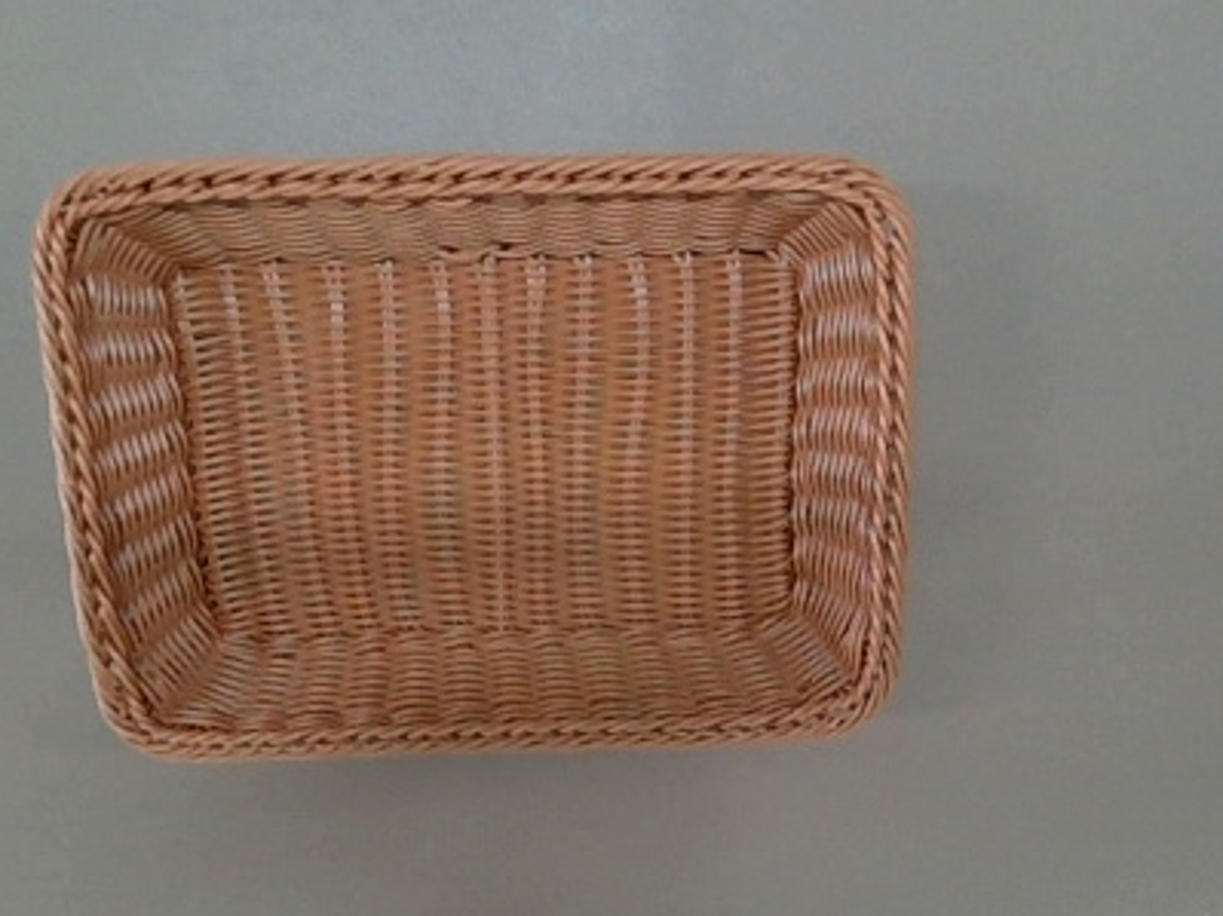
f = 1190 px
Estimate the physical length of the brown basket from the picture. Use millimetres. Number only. 338
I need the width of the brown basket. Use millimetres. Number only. 238
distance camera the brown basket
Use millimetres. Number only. 534
